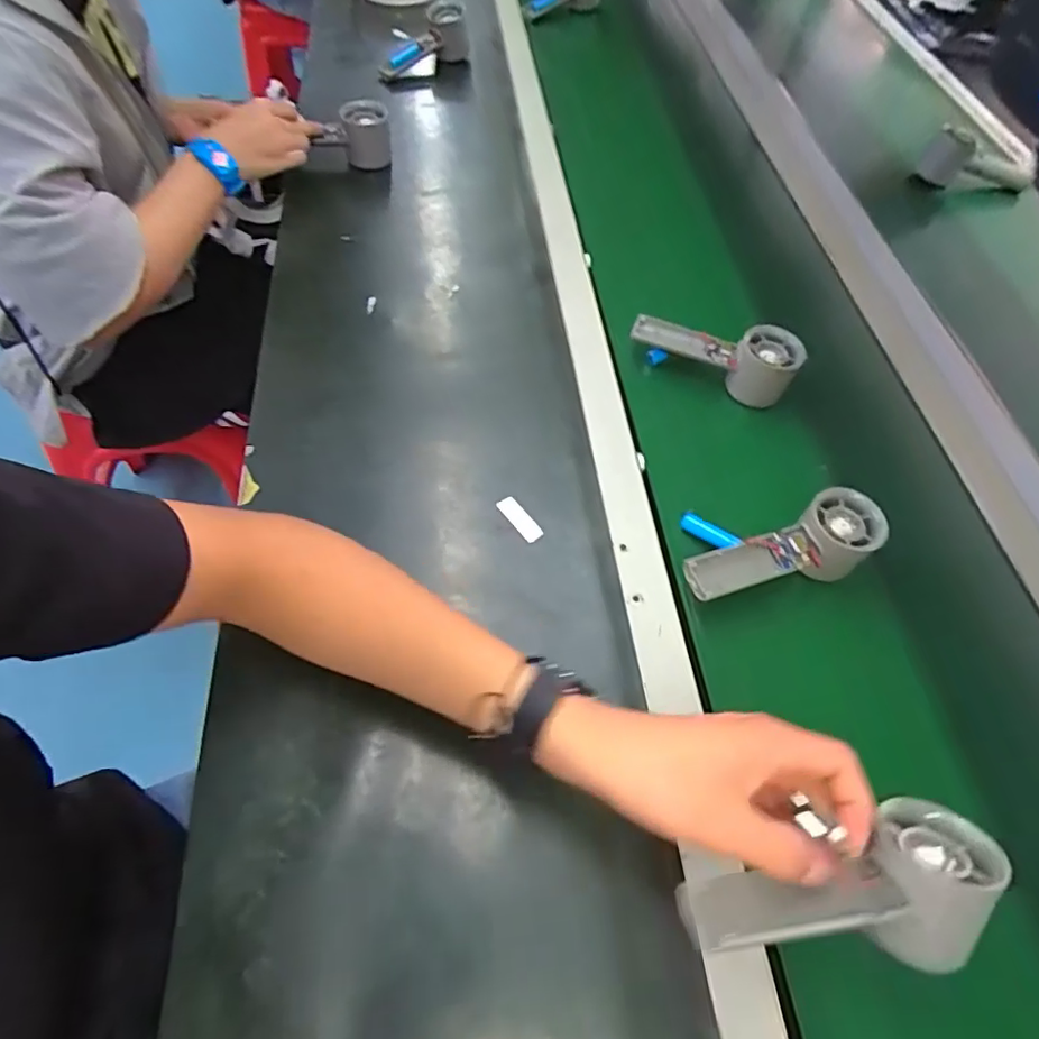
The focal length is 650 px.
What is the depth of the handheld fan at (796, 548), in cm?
50.4
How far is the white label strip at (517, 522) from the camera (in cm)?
53.5
